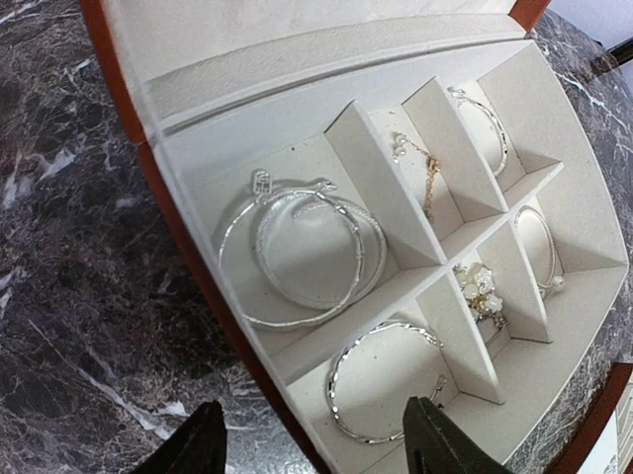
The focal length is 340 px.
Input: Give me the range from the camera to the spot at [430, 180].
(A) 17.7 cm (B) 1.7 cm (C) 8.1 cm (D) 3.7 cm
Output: (A)
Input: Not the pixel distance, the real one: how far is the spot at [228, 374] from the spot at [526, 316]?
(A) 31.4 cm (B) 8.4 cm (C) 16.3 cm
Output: (C)
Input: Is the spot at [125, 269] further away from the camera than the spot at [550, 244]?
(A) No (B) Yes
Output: (A)
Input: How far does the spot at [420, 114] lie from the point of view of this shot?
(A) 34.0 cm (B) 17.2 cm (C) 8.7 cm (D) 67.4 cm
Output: (B)
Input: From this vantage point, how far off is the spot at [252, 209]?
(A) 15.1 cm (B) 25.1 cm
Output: (A)
